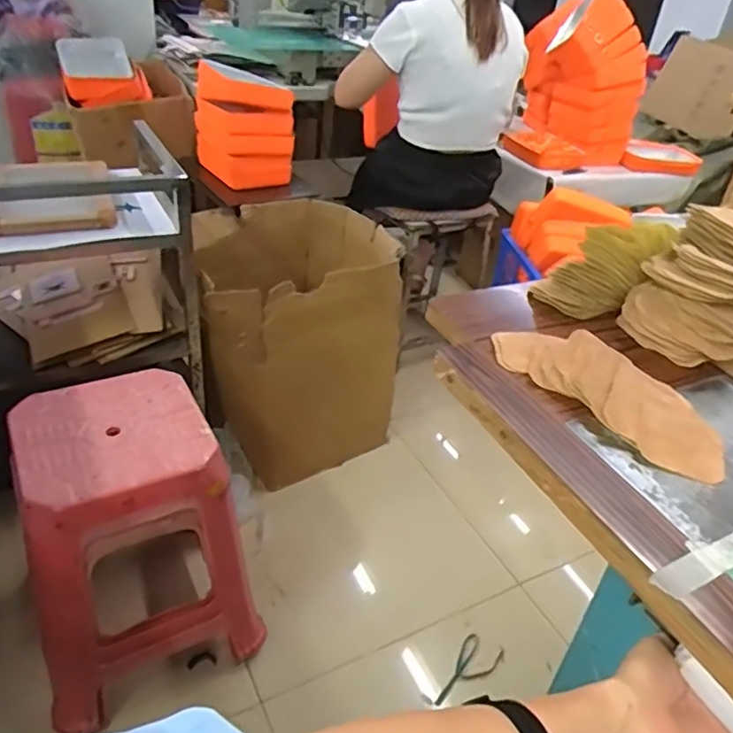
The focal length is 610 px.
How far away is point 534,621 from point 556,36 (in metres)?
1.898

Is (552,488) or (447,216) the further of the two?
(447,216)

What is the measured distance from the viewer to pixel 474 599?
1.289m

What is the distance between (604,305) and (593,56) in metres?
1.475

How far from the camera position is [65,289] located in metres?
1.254

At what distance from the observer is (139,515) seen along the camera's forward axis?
0.848 m

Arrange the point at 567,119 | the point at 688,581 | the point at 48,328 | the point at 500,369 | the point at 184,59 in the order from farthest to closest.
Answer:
the point at 567,119
the point at 184,59
the point at 48,328
the point at 500,369
the point at 688,581

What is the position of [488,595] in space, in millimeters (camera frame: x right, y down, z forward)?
(258, 485, 1301)

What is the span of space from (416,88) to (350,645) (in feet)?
4.179

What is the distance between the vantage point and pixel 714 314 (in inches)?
26.64

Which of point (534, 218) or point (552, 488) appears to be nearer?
point (552, 488)

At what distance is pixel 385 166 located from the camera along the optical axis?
1.667m

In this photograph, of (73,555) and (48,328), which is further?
(48,328)

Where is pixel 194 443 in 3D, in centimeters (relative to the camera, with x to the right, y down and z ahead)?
(-25.5, 11.5, 91.1)

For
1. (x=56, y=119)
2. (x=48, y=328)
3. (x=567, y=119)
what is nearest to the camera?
(x=48, y=328)

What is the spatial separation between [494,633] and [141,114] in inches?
59.20

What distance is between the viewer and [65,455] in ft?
2.841

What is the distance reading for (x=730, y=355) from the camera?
2.189 feet

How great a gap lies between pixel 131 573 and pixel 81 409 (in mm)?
507

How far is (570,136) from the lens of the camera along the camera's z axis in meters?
2.026

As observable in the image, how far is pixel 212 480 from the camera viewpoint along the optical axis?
0.873 meters

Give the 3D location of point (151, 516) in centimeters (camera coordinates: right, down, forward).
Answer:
(-30.2, 21.1, 86.3)

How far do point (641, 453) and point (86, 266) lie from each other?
1.114 meters
